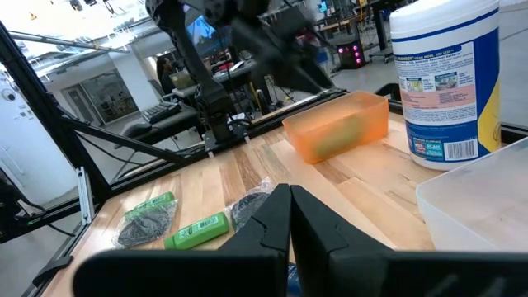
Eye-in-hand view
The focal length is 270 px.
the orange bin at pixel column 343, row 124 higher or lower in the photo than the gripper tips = higher
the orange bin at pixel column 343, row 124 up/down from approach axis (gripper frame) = down 0.068 meters
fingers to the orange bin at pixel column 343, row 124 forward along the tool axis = 0.365 meters
